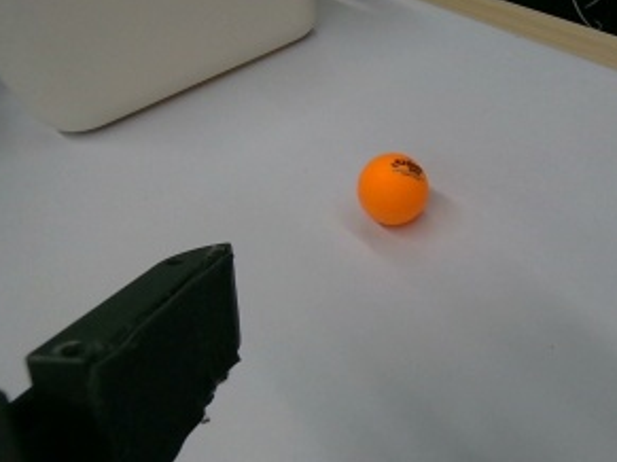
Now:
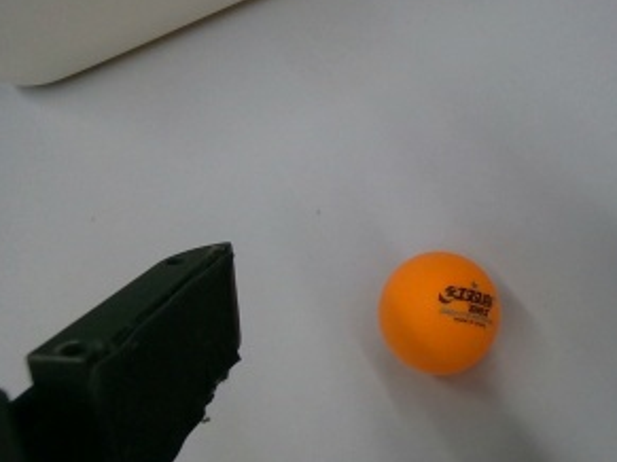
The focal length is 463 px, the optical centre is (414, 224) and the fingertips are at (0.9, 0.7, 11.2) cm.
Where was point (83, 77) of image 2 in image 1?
[118, 124]
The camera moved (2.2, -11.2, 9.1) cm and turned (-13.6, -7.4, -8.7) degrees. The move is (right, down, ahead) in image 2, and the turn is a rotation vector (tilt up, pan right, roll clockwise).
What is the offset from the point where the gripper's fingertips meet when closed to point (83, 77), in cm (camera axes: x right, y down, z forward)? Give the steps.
Match in image 1: (118, 124)
Lens distortion: small
Without the rotation = (118, 124) rotated by (13.6, 7.4, 8.7) degrees = (200, -29)
Parallax in x = 200 - 83 = 117 px
Pixels from centre = 200 - 414 = -214 px
Depth = (focal length * move right - pixels from centre * move ahead) / parallax = (463 * 2.2 - (-214) * 9.1) / 117 = (1018.6 - (-1947.4)) / 117 = 2966 / 117 = 25.4 cm
Right of the camera: about -18.4 cm
Down from the camera: about -8.2 cm
Offset = (right, down, depth) - fingertips = (-18.4, -8.2, 25.4) - (0.9, 0.7, 11.2) = (-19.3, -8.9, 14.2) cm
Between the fingers? no
